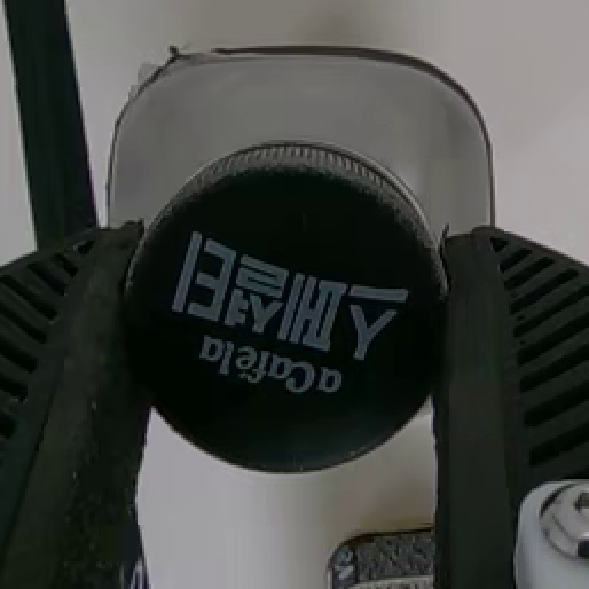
Q: The black cap — depth?
A: 10.6 centimeters
Q: What's the actual width across the black cap?
A: 3.7 centimeters
